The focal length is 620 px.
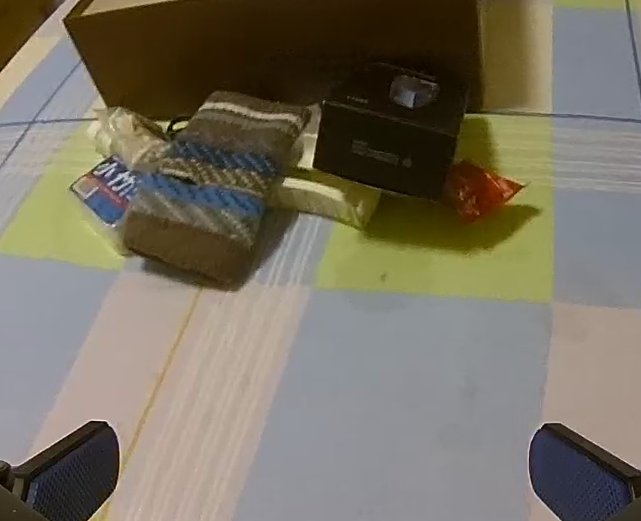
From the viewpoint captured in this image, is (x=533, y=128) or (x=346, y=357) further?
(x=533, y=128)

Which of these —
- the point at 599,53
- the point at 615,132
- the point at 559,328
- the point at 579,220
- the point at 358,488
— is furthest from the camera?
the point at 599,53

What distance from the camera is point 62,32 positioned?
730mm

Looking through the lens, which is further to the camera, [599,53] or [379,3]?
[599,53]

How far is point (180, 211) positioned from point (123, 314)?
0.080 metres

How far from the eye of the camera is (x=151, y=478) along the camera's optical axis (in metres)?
0.326

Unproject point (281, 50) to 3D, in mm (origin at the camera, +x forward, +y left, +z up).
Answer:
(460, 30, 160)

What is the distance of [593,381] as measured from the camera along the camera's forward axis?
0.309m

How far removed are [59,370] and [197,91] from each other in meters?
0.258

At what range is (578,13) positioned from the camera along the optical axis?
529mm

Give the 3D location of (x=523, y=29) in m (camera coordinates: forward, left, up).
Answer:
(0.527, -0.185, 0.212)

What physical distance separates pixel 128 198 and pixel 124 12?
0.509ft

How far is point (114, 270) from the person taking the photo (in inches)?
17.22

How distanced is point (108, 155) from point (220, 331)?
23.3cm

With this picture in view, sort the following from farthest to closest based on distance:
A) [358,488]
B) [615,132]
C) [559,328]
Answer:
1. [615,132]
2. [559,328]
3. [358,488]

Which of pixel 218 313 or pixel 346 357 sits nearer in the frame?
pixel 346 357

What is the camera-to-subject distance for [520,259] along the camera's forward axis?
0.372m

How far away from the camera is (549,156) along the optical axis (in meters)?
0.424

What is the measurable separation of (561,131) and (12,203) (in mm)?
469

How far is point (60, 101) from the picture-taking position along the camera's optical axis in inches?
24.31

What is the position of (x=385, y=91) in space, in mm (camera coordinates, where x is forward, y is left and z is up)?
(379, -40, 105)

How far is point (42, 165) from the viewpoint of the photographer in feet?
1.806

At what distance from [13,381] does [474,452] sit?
11.90 inches
